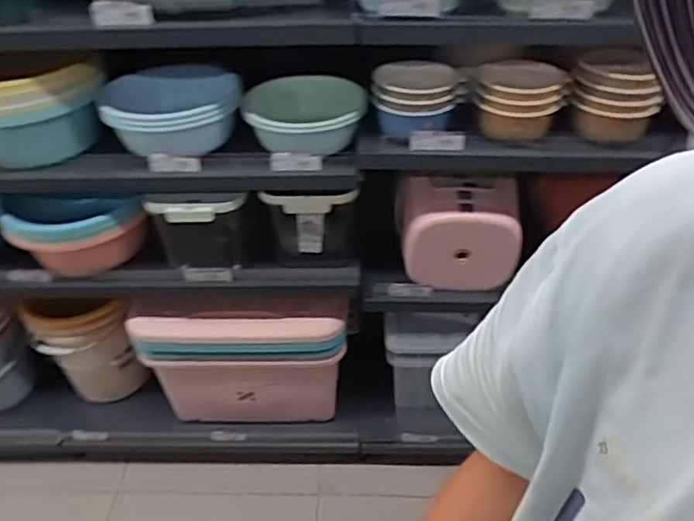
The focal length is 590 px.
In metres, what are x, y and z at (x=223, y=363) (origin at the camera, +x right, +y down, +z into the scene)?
(-0.338, 0.282, 1.625)

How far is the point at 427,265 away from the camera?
1375 millimetres

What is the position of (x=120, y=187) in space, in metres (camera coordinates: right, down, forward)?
(-0.490, -0.159, 1.285)

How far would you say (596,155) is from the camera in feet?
3.91

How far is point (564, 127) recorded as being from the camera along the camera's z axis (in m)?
1.18

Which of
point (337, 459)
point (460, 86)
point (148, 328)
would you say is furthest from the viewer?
point (337, 459)

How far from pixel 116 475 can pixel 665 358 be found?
191.4 cm

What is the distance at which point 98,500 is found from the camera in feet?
5.98

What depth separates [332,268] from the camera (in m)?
1.43

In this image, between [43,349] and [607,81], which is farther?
[43,349]

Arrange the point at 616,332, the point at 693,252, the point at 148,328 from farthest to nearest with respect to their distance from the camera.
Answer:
the point at 148,328 > the point at 616,332 > the point at 693,252

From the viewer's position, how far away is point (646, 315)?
0.922ft

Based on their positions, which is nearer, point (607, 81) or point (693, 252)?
point (693, 252)

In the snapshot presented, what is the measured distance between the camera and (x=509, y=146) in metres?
1.17

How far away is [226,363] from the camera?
162.5 centimetres

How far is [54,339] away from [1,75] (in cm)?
77.3

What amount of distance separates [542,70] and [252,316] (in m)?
0.90

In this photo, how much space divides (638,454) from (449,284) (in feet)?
3.79

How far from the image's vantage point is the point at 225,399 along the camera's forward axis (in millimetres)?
1729

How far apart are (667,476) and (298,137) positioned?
3.258 ft

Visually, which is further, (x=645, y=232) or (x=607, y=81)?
(x=607, y=81)

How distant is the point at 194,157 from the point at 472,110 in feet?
1.88

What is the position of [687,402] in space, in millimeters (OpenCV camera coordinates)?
(152, 63, 265)
